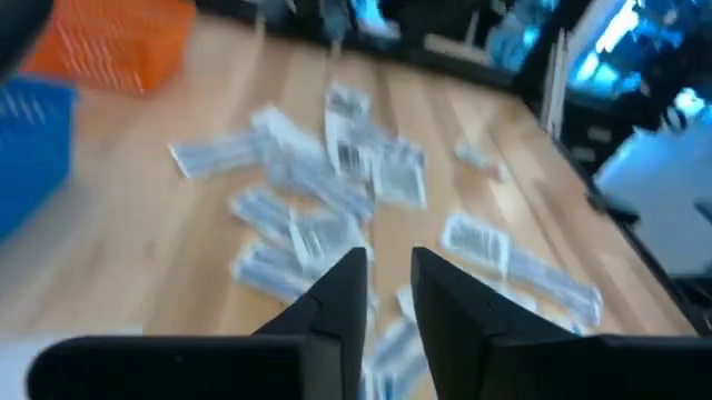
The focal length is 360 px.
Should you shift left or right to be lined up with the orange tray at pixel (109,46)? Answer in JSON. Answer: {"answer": "left"}
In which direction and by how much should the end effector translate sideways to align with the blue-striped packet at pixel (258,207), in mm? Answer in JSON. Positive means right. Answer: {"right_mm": -84}
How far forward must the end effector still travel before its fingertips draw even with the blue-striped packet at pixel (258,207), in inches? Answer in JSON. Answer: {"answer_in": 5.9}
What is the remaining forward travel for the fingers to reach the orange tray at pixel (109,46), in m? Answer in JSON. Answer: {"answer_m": 0.221}
